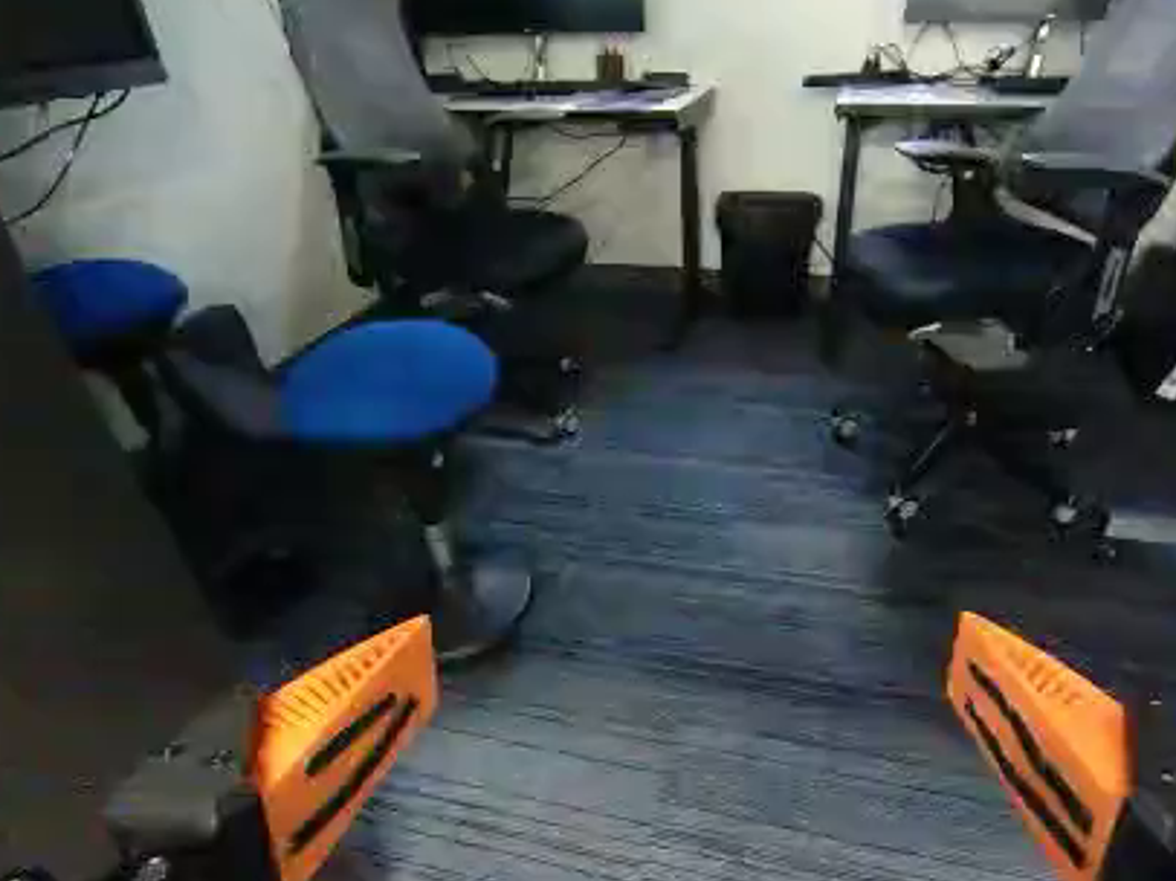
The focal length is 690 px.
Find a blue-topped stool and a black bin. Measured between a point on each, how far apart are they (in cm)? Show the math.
Blue-topped stool: pixel (114, 311), depth ~ 130.2 cm
Black bin: pixel (763, 230), depth ~ 240.4 cm
Offset in the image plane ~ 147.1 cm
Depth offset = 240.4 - 130.2 = 110.2 cm
Distance = sqrt(offset in the image plane**2 + depth offset**2) = sqrt(147.1**2 + 110.2**2) = 183.8 cm
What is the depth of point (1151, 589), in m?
1.379
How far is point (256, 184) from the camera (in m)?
1.993
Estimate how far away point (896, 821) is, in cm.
102.3
